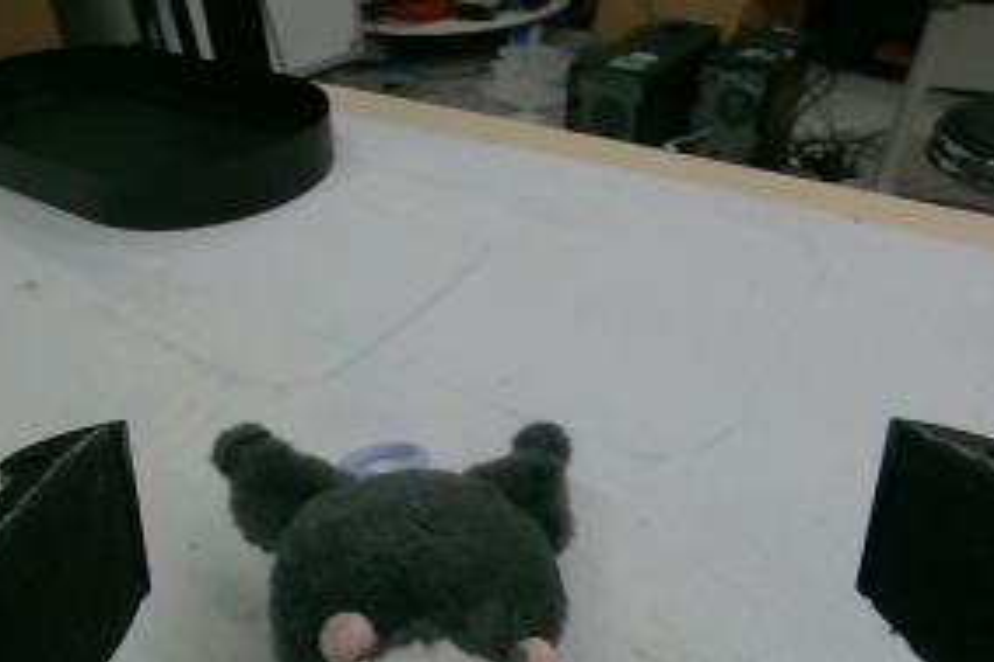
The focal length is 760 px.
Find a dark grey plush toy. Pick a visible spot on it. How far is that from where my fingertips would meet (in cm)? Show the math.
Where the fingertips would meet: at (478, 478), depth ≈ 11.2 cm
Dark grey plush toy: at (418, 551), depth ≈ 14.8 cm
Ahead = object depth − fingertip depth = 14.8 − 11.2 = 3.6 cm
Right of the fingertips ≈ -0.9 cm
Down from the fingertips ≈ 1.7 cm
Total distance = √(ahead² + right² + down²) = √(3.6² + (-0.9)² + 1.7²) = 4.1 cm
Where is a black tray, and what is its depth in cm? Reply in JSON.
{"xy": [148, 138], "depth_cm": 47.1}
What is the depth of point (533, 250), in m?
0.34
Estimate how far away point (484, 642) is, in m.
0.14
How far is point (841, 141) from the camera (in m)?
1.78
